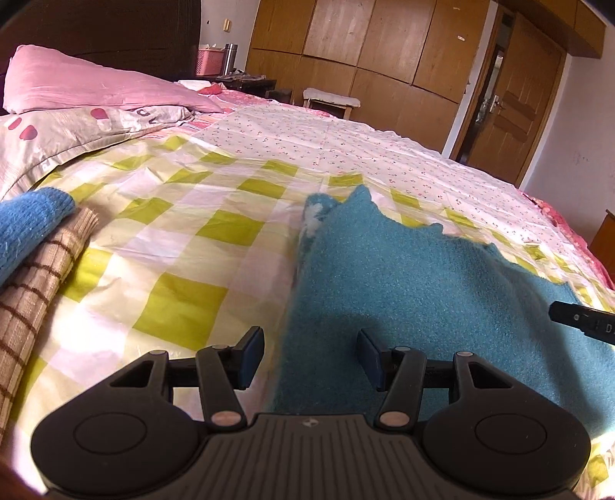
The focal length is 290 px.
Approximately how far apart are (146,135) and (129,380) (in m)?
0.610

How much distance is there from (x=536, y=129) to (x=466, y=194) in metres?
2.667

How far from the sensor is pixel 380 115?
1.908 meters

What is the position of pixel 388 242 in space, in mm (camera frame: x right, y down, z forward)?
(72, -23, 258)

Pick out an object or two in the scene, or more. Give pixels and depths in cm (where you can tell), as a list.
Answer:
- yellow-checked sheet (154, 231): 24.7 cm
- teal knitted sweater (423, 277): 23.4 cm
- brown checked cloth (35, 292)

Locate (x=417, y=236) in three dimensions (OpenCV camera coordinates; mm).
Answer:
(115, -33, 293)

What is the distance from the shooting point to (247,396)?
154 millimetres

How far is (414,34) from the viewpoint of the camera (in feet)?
4.771

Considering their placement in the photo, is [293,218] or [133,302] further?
[293,218]

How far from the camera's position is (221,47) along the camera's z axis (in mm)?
1076

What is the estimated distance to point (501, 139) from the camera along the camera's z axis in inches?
82.72

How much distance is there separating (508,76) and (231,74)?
2370mm

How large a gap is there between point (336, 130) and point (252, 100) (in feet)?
1.522

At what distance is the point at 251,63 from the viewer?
5.908 feet

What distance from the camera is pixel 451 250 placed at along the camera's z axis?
28.4 centimetres

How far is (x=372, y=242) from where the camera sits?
24.5cm

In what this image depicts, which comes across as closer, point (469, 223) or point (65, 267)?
point (65, 267)

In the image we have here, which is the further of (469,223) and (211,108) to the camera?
(211,108)
